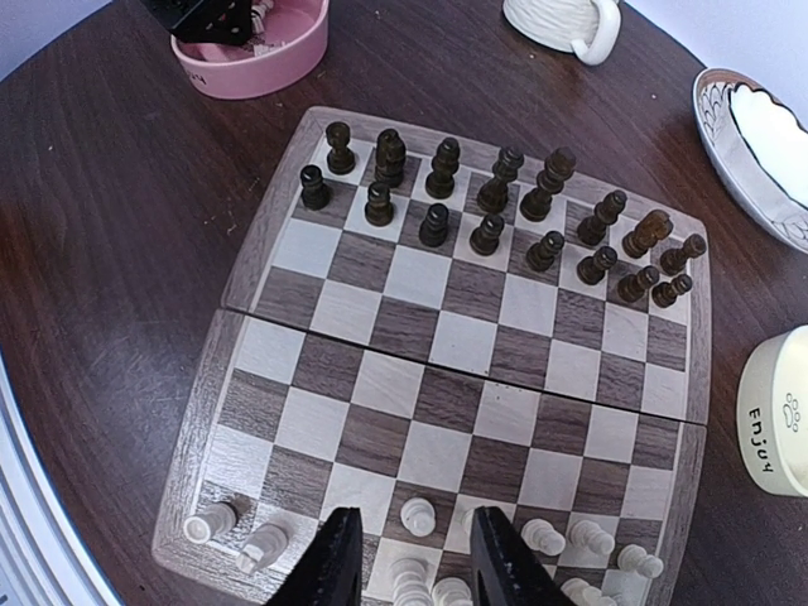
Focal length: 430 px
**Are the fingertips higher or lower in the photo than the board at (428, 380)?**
lower

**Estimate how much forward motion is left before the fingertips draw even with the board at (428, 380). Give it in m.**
0.111

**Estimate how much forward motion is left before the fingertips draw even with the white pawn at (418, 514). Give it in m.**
0.060

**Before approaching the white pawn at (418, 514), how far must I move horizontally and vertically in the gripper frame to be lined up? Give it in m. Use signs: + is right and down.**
(0.002, 0.071)

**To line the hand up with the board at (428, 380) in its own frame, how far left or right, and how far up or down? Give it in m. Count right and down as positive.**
(0.007, 0.032)

